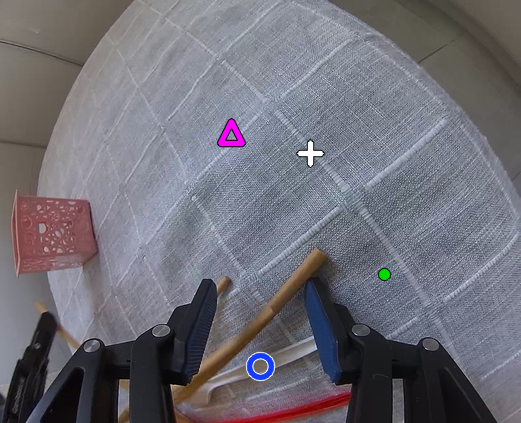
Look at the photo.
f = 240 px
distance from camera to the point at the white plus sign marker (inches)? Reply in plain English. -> Looks like 4.6 inches.
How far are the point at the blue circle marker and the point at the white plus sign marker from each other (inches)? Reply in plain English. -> Just about 5.1 inches.
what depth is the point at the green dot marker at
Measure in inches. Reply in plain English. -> Maybe 4.1 inches.
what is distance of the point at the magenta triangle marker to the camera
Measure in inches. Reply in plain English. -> About 5.5 inches.
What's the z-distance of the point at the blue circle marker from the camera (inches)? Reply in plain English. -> Maybe 5.2 inches.
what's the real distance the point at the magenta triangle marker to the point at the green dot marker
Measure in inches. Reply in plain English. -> It comes to 4.6 inches.
